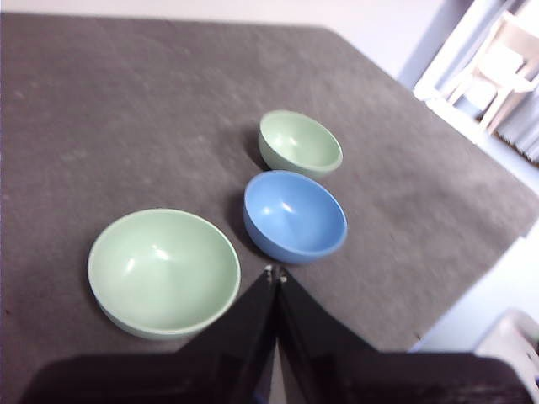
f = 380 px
Where does the blue bowl at pixel (x=295, y=215) sit, left or right, with respect to the gripper?
[a] right
[b] left
-> a
State the distance between the gripper fingertips and the large-looking green bowl at pixel (x=164, y=271).
[a] 30.4 centimeters
[b] 60.6 centimeters
[c] 85.5 centimeters
[d] 42.9 centimeters
-> a
How far to go forward till I'm level with the blue bowl at pixel (x=295, y=215)?
[a] 38.5 centimeters
[b] 57.4 centimeters
-> a
